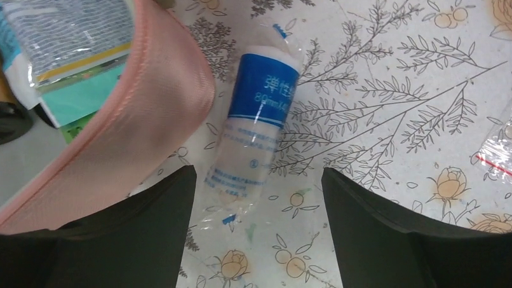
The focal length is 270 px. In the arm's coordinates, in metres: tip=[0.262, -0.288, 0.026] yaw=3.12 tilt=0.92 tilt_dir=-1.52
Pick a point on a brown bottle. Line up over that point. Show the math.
Brown bottle: pixel (12, 123)
Where the gripper would land: (259, 173)
Offset right in the image ≈ -0.151 m
Offset up in the image ≈ 0.029 m
Image right, in the arm's axes = (cos(yaw), sin(yaw)) = (cos(3.12), sin(3.12)) = (-1.000, 0.022)
Image up, in the arm's axes = (-sin(yaw), cos(yaw)) = (-0.022, -1.000)
Move = offset right × image right + offset up × image up = -0.151 × (-1.000, 0.022) + 0.029 × (-0.022, -1.000) = (0.150, -0.032) m
Target = tip + move = (0.262, -0.288) + (0.150, -0.032) = (0.412, -0.320) m
Length of the move = √(0.150² + (-0.032)²) = 0.153 m
Already lined up (within 0.02 m)? 0.153 ≥ 0.02, so no
